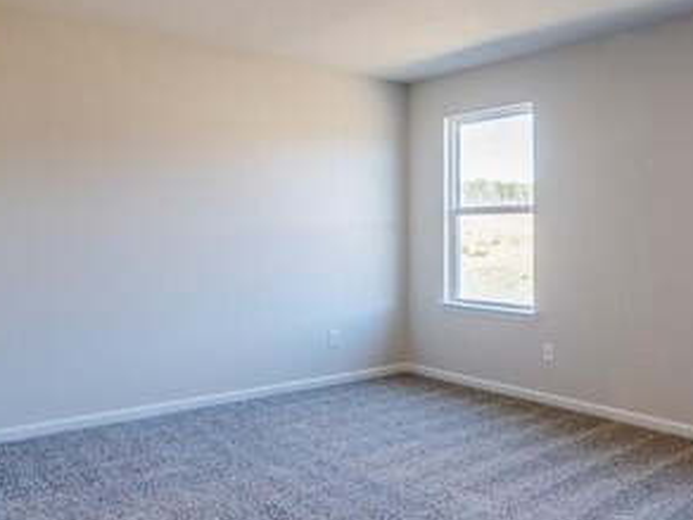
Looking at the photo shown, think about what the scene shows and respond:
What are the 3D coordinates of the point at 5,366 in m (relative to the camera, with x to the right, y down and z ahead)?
(-1.88, 0.58, 4.20)

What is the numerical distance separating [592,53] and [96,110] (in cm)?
312

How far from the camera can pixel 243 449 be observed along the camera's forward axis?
4.05 metres

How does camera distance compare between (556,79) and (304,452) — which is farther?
(556,79)

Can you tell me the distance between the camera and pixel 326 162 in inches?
216

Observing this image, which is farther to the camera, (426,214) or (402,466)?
(426,214)

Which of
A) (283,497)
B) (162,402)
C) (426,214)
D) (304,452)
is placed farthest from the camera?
(426,214)

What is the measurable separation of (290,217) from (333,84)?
1.08 meters

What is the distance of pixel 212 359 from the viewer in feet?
16.3

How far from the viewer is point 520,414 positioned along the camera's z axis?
468cm

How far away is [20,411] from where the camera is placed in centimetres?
426

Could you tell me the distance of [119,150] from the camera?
4530mm

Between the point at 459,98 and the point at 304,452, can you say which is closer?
the point at 304,452

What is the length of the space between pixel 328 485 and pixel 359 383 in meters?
2.09

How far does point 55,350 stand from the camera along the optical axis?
4.37 m

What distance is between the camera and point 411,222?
236 inches

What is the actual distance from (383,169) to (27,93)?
8.83 feet

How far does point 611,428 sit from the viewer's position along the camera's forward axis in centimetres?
435

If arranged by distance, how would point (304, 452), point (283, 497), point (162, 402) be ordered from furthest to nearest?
1. point (162, 402)
2. point (304, 452)
3. point (283, 497)

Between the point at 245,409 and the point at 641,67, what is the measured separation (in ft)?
10.8

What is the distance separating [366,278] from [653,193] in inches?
91.8

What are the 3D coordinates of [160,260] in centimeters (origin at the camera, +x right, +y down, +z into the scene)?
(-118, -1, 474)

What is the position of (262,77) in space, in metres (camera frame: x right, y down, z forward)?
(-0.58, -1.30, 5.11)
